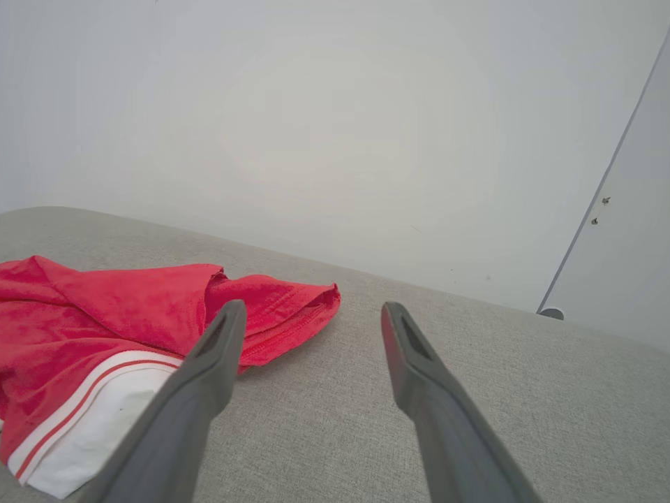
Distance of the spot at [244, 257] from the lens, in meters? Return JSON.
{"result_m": 0.466}
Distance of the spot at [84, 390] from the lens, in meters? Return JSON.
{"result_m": 0.203}
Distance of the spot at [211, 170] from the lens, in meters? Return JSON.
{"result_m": 0.657}
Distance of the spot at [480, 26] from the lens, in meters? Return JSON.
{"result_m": 0.483}
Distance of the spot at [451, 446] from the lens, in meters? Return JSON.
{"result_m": 0.066}
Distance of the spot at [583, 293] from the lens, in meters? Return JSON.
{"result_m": 0.677}
